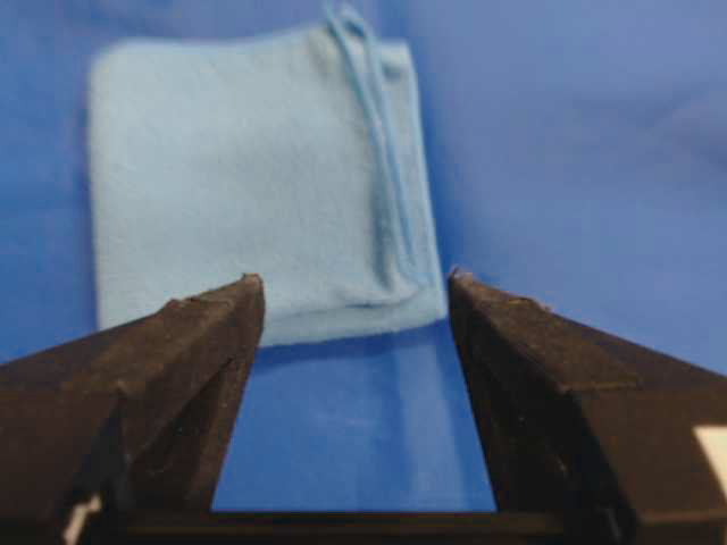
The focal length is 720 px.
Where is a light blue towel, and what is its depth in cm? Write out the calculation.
Pixel: (266, 156)
Opposite edges: (94, 206), (424, 163)
Span in the image = √((424 − 94)² + (206 − 163)²) = 333 px
Actual span ≈ 13.8 cm
Depth = focal length × actual span ÷ span in the image = 720 × 13.8 ÷ 333 = 29.8 cm
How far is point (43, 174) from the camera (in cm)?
32.0
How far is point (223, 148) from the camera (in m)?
0.30
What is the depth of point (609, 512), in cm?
8.5
